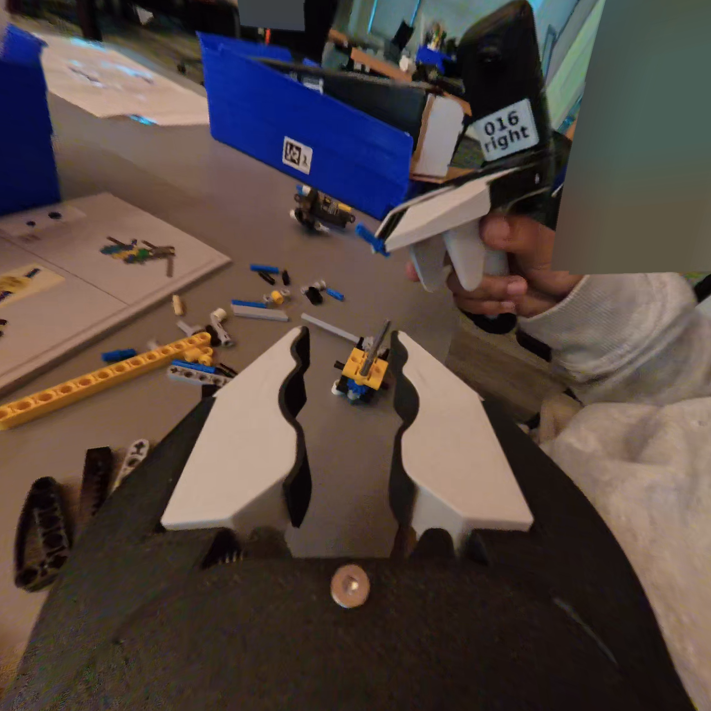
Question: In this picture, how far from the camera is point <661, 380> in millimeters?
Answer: 249 millimeters.

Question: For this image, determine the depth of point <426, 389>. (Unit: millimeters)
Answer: 97 millimeters.

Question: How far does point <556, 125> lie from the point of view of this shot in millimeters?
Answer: 3876 millimeters.

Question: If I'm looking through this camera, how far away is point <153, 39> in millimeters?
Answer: 3508 millimeters.

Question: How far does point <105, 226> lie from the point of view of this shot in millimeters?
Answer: 260 millimeters.

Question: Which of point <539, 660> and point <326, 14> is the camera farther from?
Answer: Point <326, 14>.

